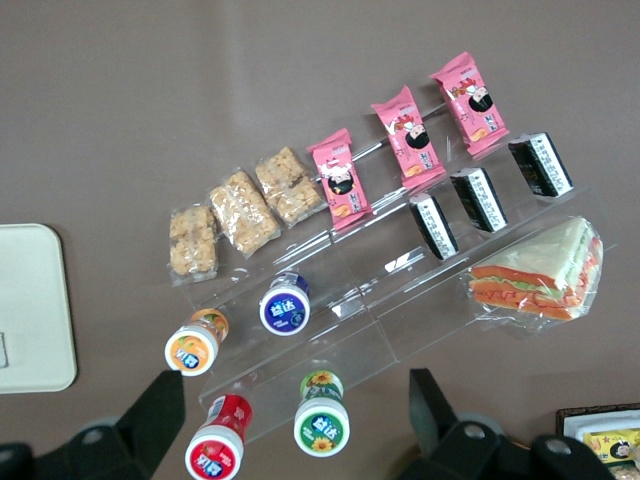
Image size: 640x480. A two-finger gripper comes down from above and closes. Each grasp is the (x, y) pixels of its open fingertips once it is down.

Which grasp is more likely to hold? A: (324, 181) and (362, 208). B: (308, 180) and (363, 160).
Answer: B

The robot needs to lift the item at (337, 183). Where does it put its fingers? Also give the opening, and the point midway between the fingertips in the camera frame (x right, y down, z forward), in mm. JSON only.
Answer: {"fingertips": [[317, 195], [362, 172]], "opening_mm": 70, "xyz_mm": [22, -79, 537]}

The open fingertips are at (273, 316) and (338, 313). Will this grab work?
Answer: No

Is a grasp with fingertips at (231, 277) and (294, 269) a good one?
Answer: No

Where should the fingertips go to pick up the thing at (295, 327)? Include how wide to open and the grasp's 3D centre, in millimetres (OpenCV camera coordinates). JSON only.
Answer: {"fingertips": [[256, 293], [318, 312]], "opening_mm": 76, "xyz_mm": [-44, 74, 454]}

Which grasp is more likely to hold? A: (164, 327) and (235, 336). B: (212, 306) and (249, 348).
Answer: A

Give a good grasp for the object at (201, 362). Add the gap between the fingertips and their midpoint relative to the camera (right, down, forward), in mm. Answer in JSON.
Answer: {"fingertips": [[173, 321], [224, 360]], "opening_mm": 76, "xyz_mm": [-149, 120, 457]}

